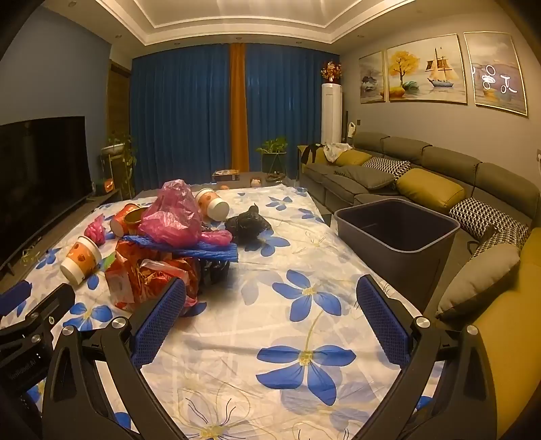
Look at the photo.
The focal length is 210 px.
How distant is the dark grey bin at (397, 225) from the black bag at (247, 221), in mm? Return JSON.
Answer: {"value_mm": 406}
So which is further, the spot at pixel (317, 159) or the black bag at (247, 221)? Return JSON.
Answer: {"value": "spot at pixel (317, 159)"}
Depth estimate for the spot at pixel (122, 253), please. [mm] Return JSON.
Answer: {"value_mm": 226}
From the camera, how far is the spot at pixel (397, 145), in mm? Return JSON.
Answer: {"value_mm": 1940}
For this image, determine the depth of the dark grey bin at (397, 225). [mm] Return JSON.
Answer: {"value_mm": 497}
Answer this for the image: the spot at pixel (312, 261) closer to the camera than the spot at pixel (318, 213)? Return JSON.
Answer: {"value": true}
